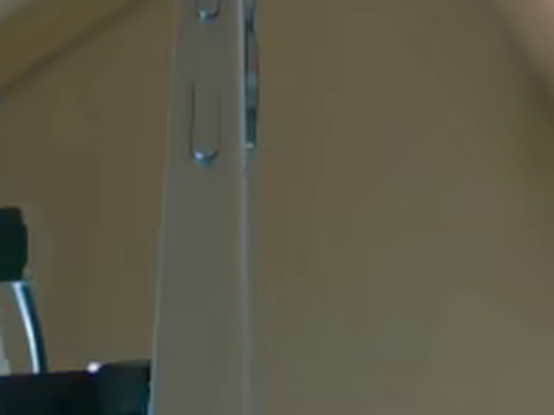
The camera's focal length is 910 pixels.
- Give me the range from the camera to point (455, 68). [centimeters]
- Approximately 83.3 centimeters.
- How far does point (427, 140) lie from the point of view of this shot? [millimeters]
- I'd estimate 834 millimeters.
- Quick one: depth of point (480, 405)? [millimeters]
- Looks like 831 millimeters.
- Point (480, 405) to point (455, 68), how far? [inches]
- Just about 11.9 inches.
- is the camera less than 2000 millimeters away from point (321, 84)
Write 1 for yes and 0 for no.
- 1
